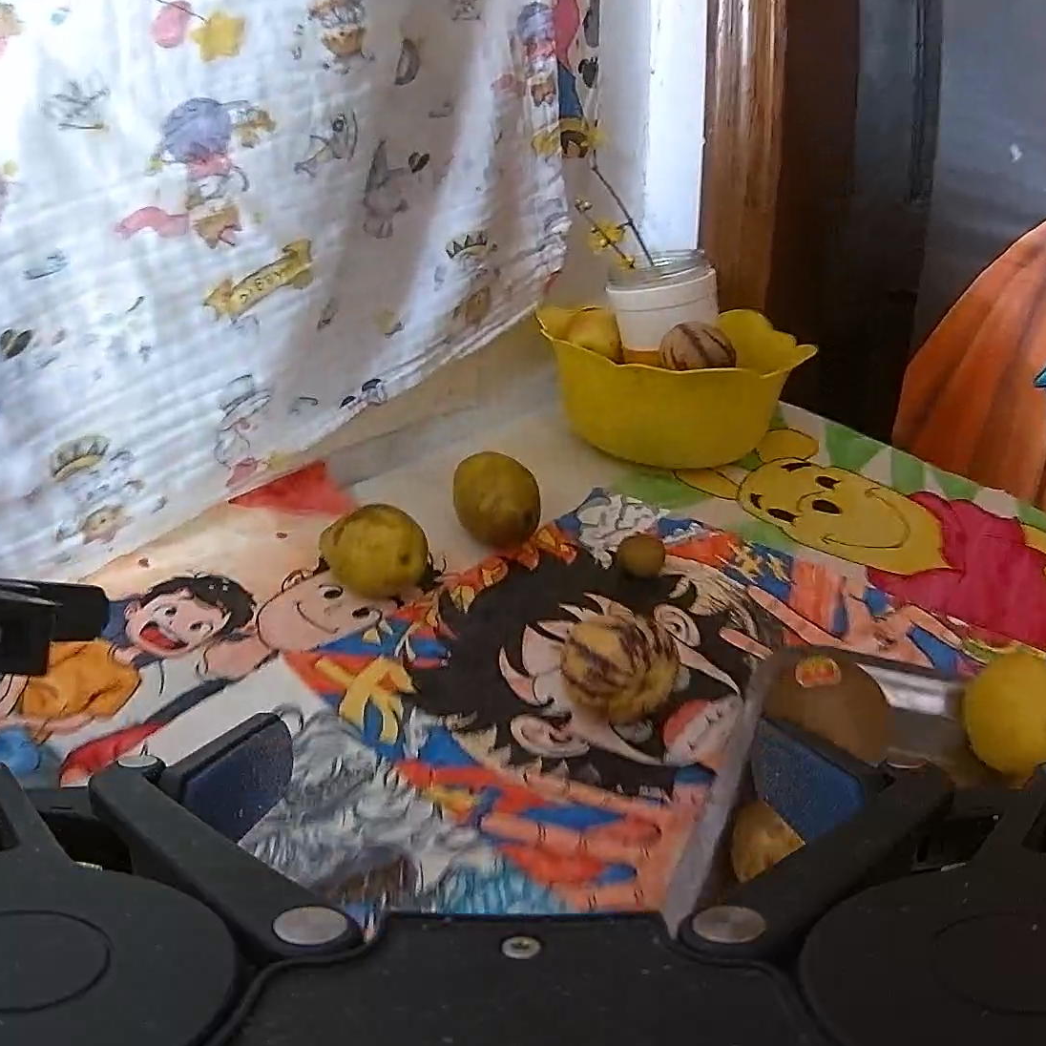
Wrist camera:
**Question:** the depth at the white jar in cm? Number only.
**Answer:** 47.5

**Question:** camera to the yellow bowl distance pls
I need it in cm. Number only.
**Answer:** 48.2

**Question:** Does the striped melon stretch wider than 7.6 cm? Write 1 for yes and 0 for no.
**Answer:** 0

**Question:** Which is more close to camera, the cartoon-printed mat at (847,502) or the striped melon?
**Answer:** striped melon

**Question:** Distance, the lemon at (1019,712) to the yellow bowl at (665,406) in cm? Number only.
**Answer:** 31.1

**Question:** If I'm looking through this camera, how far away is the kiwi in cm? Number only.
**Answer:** 26.8

